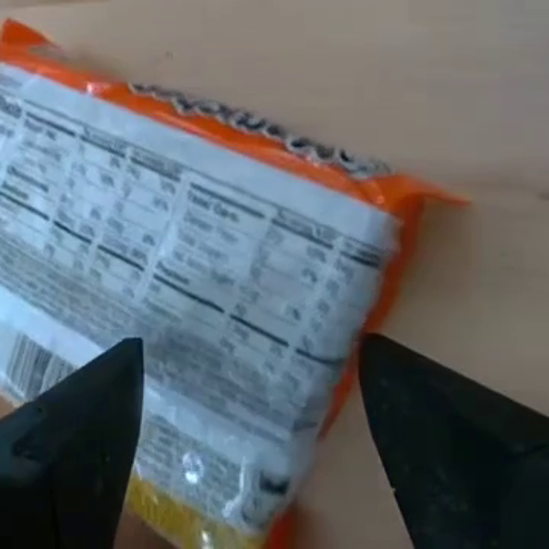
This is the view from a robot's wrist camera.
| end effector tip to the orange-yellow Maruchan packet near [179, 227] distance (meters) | 0.033 |
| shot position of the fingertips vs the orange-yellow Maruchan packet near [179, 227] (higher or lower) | lower |
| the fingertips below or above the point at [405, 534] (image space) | above |
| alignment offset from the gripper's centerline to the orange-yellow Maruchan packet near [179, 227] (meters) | 0.016 left; 0.028 up |
